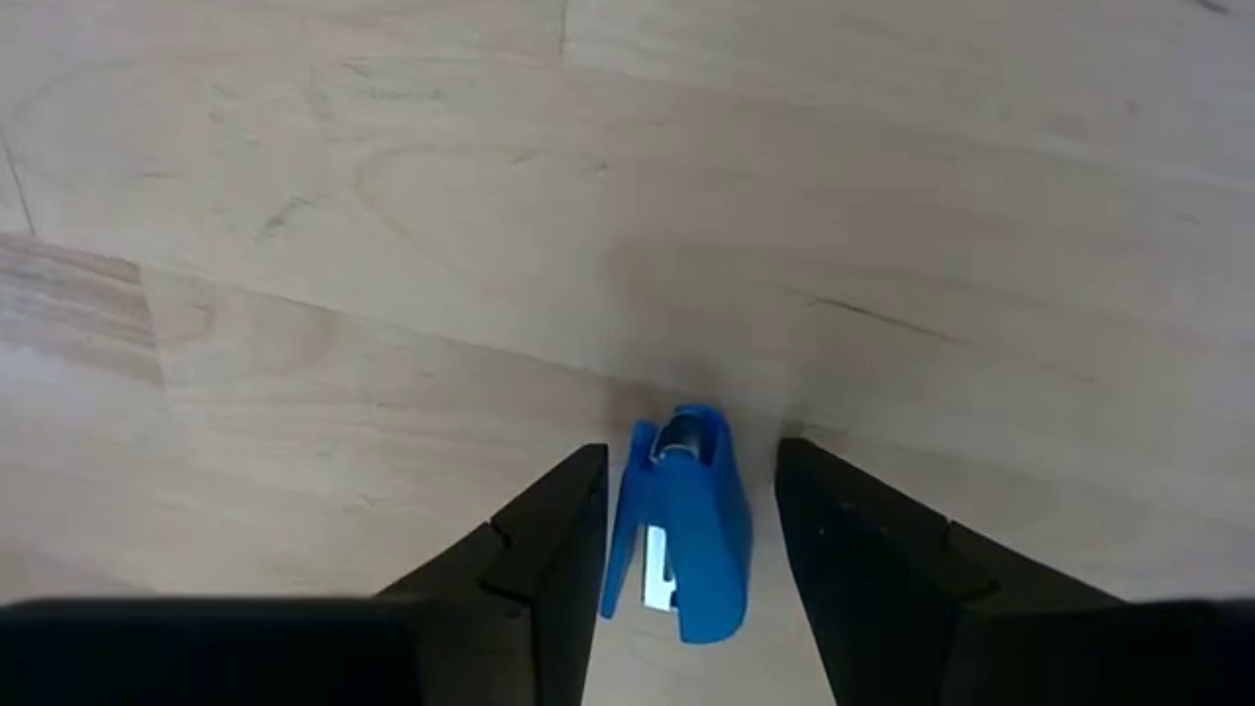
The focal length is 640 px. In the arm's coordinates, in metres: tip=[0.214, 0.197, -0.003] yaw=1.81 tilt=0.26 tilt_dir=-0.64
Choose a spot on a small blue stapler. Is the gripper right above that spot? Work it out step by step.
Small blue stapler: pixel (679, 526)
Going straight down, the gripper lands at: (691, 464)
Offset right in the picture ≈ 0.000 m
Offset up in the picture ≈ -0.001 m
Picture right, in the arm's axes = (cos(yaw), sin(yaw)) = (cos(1.81), sin(1.81)) = (-0.237, 0.972)
Picture up, in the arm's axes = (-sin(yaw), cos(yaw)) = (-0.972, -0.237)
Move = offset right × picture right + offset up × picture up = 0.000 × (-0.237, 0.972) + (-0.001) × (-0.972, -0.237) = (0.001, 0.000) m
Target = tip + move = (0.214, 0.197) + (0.001, 0.000) = (0.215, 0.197) m
Distance to move = √(0.001² + 0.000²) = 0.001 m
Lined up (within 0.02 m)? 0.001 < 0.02, so yes
